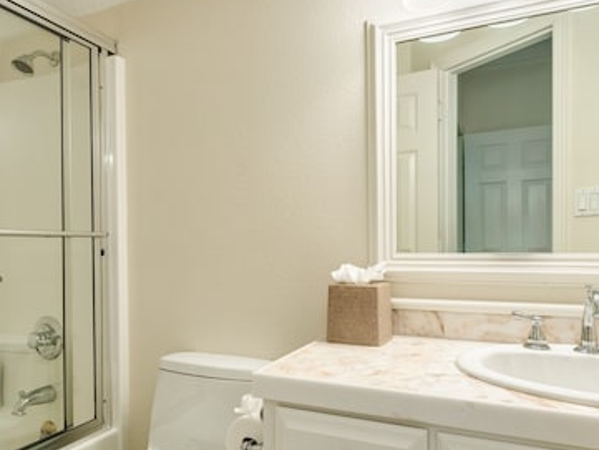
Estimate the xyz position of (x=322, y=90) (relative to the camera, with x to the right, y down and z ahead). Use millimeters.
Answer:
(71, -426, 1490)

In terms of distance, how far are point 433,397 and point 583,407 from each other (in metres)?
0.23

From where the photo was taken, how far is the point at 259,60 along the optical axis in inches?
62.3

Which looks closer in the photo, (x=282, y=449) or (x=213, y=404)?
(x=282, y=449)

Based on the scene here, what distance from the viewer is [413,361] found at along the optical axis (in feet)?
3.49

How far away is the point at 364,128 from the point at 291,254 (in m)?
0.46

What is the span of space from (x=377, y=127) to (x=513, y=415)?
0.90 m

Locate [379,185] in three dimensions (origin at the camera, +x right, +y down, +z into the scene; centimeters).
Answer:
(24, -12, 139)

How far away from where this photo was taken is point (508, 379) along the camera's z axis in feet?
2.84

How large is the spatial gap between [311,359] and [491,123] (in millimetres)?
821

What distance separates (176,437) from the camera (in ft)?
4.73

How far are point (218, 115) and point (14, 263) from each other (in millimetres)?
938

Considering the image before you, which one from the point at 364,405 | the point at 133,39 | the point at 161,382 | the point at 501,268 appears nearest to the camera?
the point at 364,405

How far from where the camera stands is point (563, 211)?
1.23m

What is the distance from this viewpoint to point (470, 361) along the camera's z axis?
1004 millimetres

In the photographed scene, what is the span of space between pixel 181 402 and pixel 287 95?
42.7 inches

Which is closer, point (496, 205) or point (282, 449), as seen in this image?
point (282, 449)

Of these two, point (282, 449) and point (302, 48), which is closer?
point (282, 449)

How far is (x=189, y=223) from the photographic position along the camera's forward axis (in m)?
1.67

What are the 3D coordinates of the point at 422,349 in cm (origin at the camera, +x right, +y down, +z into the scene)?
(32, 33, 117)

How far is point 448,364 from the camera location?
1039 millimetres

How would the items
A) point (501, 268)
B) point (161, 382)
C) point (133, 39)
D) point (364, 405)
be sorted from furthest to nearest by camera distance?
point (133, 39) > point (161, 382) > point (501, 268) > point (364, 405)

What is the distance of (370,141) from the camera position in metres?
1.41
